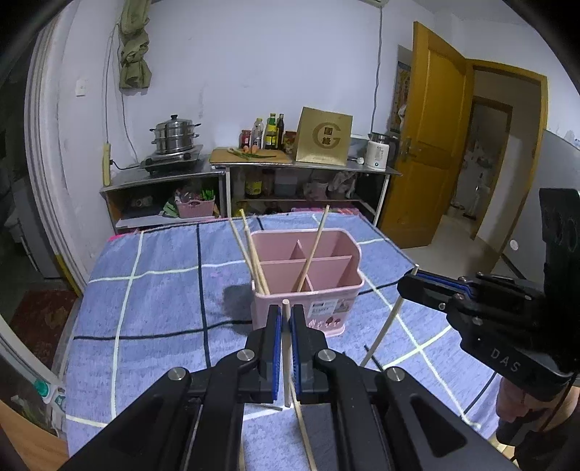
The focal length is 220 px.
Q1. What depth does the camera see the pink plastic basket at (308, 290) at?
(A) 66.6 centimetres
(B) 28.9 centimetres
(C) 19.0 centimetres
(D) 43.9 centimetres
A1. (B)

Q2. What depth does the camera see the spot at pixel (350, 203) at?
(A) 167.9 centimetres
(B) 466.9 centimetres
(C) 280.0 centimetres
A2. (A)

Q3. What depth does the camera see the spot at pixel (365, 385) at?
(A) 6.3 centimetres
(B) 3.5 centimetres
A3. (A)

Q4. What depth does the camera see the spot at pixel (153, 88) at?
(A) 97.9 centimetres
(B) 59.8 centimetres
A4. (A)

